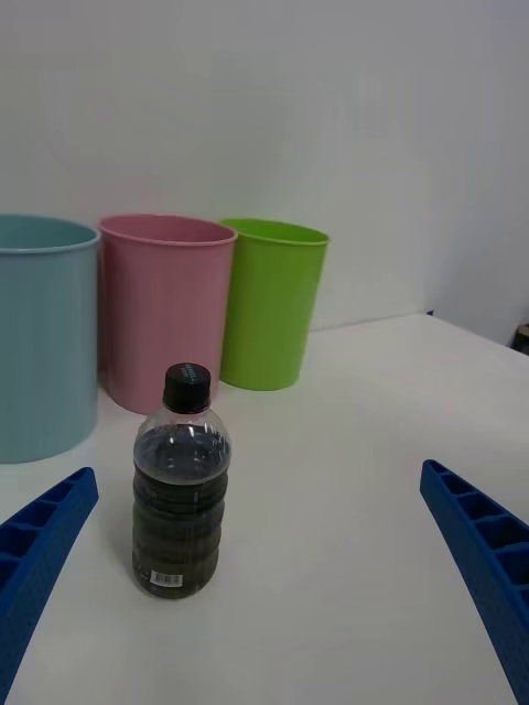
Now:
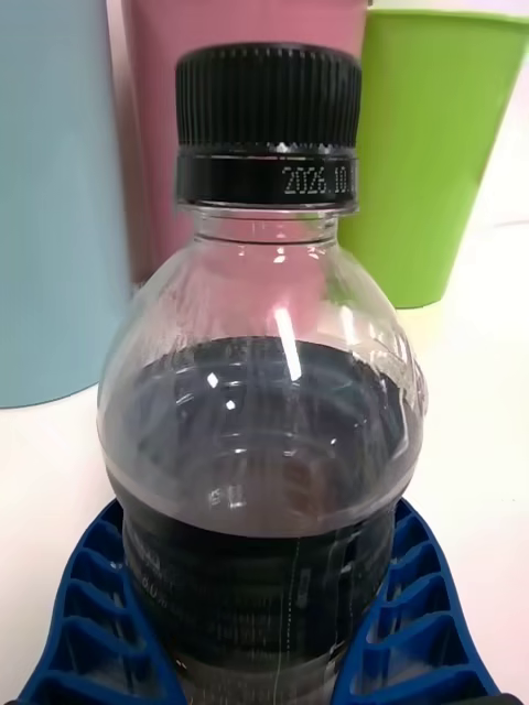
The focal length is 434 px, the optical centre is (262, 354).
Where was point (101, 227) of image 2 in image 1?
[88, 355]
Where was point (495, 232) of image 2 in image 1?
[345, 328]
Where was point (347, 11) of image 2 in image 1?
[223, 247]
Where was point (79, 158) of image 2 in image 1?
[82, 324]
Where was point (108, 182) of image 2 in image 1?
[93, 331]
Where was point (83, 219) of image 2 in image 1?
[80, 353]
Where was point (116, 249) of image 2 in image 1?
[93, 365]
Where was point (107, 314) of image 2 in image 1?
[86, 402]
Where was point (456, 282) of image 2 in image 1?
[310, 368]
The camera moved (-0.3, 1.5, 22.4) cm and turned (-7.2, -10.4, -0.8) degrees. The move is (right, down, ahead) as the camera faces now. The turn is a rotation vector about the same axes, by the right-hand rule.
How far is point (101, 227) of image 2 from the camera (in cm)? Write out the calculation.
Same point in image 1: (88, 355)
Lens distortion: small
With the camera's turn undone = (88, 355) rotated by (7.2, 10.4, 0.8) degrees = (174, 300)
Parallax in x = 174 - 101 = 73 px
Pixels from centre = 174 - 262 = -88 px
Depth = (focal length × move right - pixels from centre × move ahead) / parallax = (434 × (-0.3) - (-88) × 22.4) / 73 = (-130.2 - (-1971.2)) / 73 = 1841 / 73 = 25.2 cm
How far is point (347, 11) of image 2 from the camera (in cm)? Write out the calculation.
Same point in image 1: (223, 247)
Lens distortion: small
With the camera's turn undone = (223, 247) rotated by (7.2, 10.4, 0.8) degrees = (304, 187)
Parallax in y = 187 - 11 = 176 px
Pixels from centre = 187 - 354 = -167 px
Depth = (focal length × move down - pixels from centre × move ahead) / parallax = (434 × 1.5 - (-167) × 22.4) / 176 = (651 - (-3740.8)) / 176 = 4391.8 / 176 = 25.0 cm
